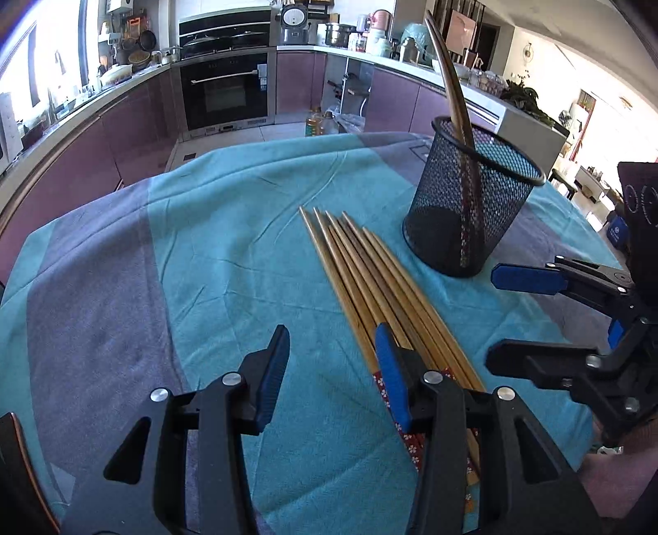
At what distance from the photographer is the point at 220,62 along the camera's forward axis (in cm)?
143.9

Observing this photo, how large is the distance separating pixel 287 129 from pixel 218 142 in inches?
25.13

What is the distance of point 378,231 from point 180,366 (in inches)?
6.44

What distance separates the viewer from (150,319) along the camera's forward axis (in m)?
0.124

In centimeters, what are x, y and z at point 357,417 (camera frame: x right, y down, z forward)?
(1.2, 7.4, 10.8)

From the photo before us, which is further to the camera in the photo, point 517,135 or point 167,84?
point 167,84

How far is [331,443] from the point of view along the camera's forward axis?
99 millimetres

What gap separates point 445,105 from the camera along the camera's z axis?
2.366ft

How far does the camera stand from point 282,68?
168.2cm

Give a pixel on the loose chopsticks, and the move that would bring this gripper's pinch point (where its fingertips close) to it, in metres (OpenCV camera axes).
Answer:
(372, 280), offset (0.026, -0.026, 0.030)

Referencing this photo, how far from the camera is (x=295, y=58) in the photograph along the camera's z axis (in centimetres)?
162.9

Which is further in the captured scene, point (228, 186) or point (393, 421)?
point (228, 186)

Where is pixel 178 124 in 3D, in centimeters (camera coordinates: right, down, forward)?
(-139.8, -128.2, 170.5)

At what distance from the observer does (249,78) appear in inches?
65.43

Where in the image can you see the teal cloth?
(214, 247)

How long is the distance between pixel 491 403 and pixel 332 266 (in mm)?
124

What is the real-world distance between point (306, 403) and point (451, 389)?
7.3cm

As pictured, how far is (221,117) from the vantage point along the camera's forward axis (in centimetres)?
186.3

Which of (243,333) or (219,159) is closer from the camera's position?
(243,333)
